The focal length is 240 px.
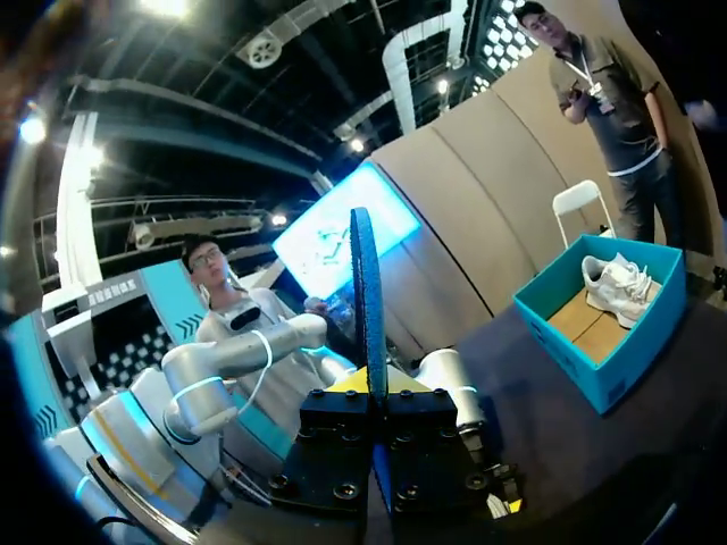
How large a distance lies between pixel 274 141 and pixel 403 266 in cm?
460.9

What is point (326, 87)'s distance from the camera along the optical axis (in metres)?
3.761

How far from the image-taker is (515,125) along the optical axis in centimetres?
162.7

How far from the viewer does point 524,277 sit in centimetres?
189.1

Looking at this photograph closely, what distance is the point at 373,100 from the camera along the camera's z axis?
446.5 centimetres

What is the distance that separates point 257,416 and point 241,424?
0.693 ft

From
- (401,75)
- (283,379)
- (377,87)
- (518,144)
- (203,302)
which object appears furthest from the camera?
(377,87)

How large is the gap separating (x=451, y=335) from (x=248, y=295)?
175.4 centimetres

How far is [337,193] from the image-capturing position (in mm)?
1707

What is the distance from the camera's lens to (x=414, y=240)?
6.034 ft

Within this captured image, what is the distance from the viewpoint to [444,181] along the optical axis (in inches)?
70.94

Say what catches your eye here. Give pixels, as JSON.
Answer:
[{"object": "insole", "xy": [366, 283]}]

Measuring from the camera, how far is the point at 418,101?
4725 millimetres

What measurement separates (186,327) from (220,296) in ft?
6.243

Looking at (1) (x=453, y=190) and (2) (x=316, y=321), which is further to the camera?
(1) (x=453, y=190)

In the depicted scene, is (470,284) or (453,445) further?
(470,284)

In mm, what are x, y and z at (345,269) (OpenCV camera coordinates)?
(-261, -73, 1828)

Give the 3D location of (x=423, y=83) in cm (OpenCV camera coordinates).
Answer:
(108.3, -490.3, 443.5)
